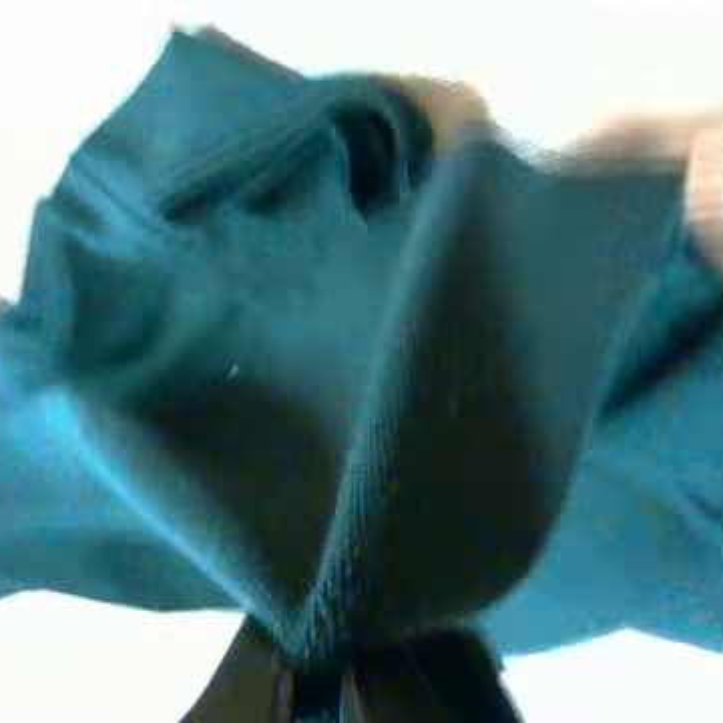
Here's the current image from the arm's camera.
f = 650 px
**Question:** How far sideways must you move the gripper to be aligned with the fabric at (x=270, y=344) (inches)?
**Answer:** 1.0 in to the left

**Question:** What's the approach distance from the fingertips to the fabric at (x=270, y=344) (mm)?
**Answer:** approximately 174 mm

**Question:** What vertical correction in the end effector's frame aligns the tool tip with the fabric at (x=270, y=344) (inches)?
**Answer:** 1.3 in down

